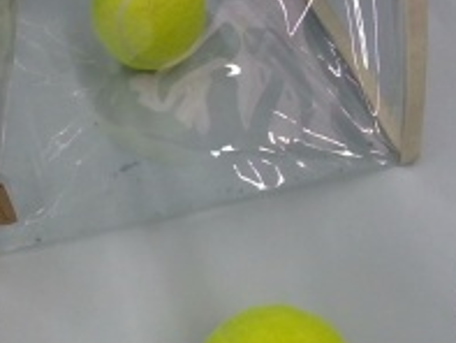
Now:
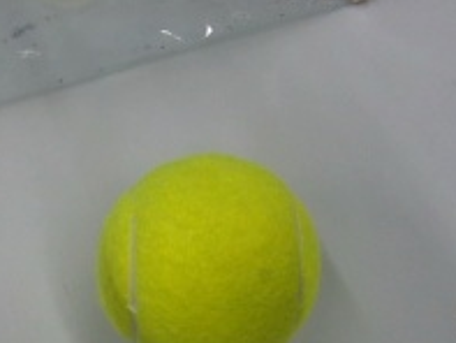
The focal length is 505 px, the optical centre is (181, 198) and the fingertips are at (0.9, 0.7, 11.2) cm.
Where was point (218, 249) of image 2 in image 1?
out of view
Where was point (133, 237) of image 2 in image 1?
out of view
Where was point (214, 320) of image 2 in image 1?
out of view
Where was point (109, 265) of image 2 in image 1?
out of view
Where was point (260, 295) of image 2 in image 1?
out of view
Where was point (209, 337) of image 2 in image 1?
out of view
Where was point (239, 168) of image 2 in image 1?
[309, 325]
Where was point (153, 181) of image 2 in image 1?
[243, 329]
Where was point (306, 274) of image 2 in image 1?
out of view
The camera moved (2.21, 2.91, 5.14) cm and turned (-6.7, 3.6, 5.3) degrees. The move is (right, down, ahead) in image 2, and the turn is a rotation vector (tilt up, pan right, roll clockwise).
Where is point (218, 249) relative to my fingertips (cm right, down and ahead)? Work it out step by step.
Same point in image 1: out of view, so can't triangulate
Estimated depth ≈ 12.4 cm
Right of the camera = (x − centre x) × depth ÷ focal length = (218 − 181) × 12.4 ÷ 505 = 0.9 cm
Down from the camera = (y − centre y) × depth ÷ focal length = (249 − 198) × 12.4 ÷ 505 = 1.3 cm
Offset = (right, down, depth) − fingertips = (0.9, 1.3, 12.4) − (0.9, 0.7, 11.2) = (0.0, 0.6, 1.2) cm
Between the fingers? maybe
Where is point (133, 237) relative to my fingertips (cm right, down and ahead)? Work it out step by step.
Same point in image 1: out of view, so can't triangulate
Estimated depth ≈ 13.3 cm
Right of the camera = (x − centre x) × depth ÷ focal length = (133 − 181) × 13.3 ÷ 505 = -1.3 cm
Down from the camera = (y − centre y) × depth ÷ focal length = (237 − 198) × 13.3 ÷ 505 = 1.0 cm
Offset = (right, down, depth) − fingertips = (-1.3, 1.0, 13.3) − (0.9, 0.7, 11.2) = (-2.2, 0.3, 2.1) cm
Between the fingers? no
